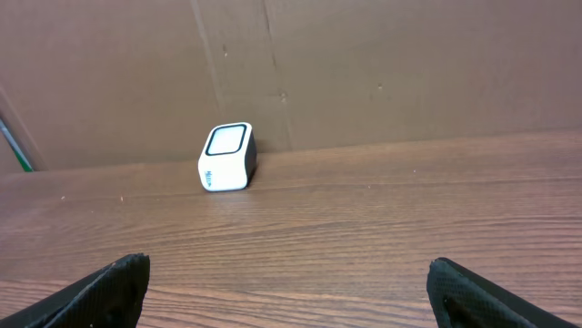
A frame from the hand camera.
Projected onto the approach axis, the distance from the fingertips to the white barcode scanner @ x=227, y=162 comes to 39.8 cm.
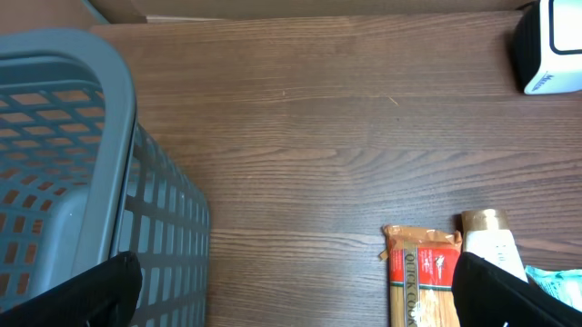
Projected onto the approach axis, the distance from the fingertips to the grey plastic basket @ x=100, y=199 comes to 5.4 cm.
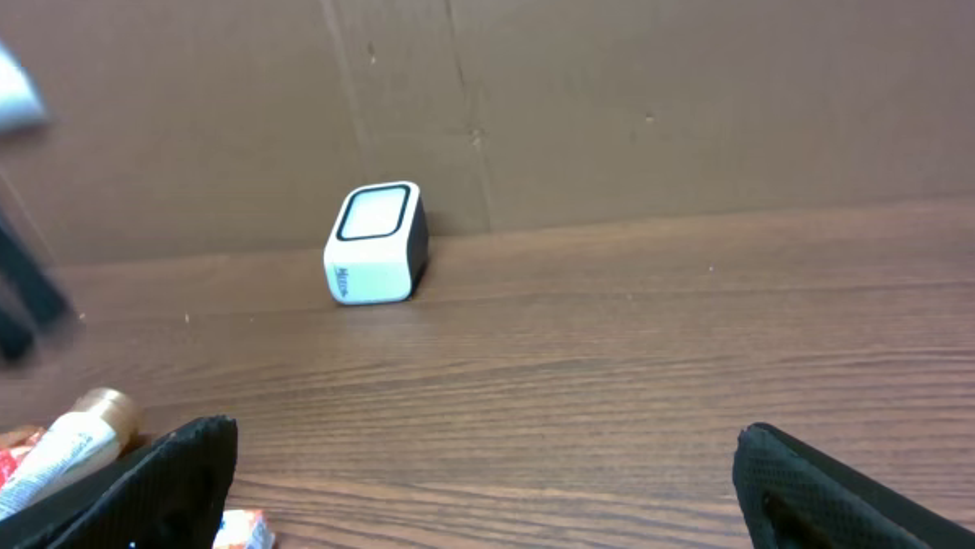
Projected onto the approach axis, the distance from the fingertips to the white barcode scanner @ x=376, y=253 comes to 39.9 cm.
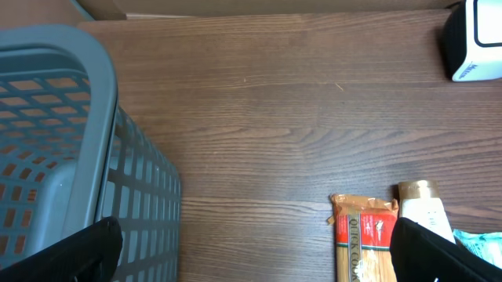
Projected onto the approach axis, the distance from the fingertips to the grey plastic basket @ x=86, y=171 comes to 5.4 cm.
